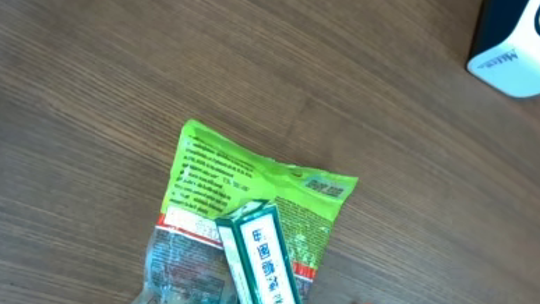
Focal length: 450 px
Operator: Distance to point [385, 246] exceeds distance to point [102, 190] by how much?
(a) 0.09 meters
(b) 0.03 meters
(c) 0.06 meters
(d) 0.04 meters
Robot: (a) 0.09 meters
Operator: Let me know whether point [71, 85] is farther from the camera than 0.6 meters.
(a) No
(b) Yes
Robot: (a) No
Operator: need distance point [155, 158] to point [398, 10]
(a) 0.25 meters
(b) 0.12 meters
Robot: (a) 0.25 meters
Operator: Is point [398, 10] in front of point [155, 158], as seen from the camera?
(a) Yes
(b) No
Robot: (b) No
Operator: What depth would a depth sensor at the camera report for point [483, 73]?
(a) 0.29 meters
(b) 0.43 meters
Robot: (b) 0.43 meters
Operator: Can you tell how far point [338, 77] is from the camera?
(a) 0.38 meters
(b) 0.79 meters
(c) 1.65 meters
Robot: (a) 0.38 meters
